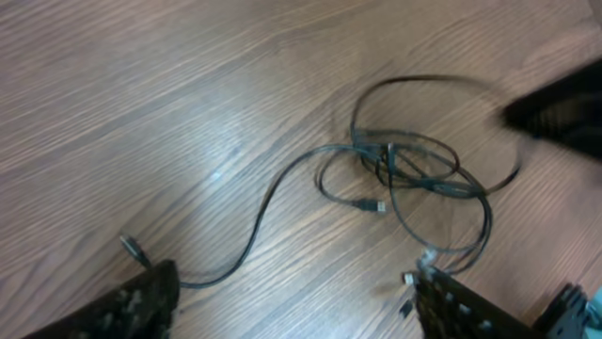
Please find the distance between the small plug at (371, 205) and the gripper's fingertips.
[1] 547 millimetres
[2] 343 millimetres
[2] 343 millimetres
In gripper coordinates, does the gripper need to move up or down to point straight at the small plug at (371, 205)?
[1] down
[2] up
[1] down
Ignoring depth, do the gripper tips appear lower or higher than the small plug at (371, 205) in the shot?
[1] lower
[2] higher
[1] lower
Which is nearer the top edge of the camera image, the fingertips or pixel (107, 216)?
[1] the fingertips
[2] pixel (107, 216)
[2] pixel (107, 216)
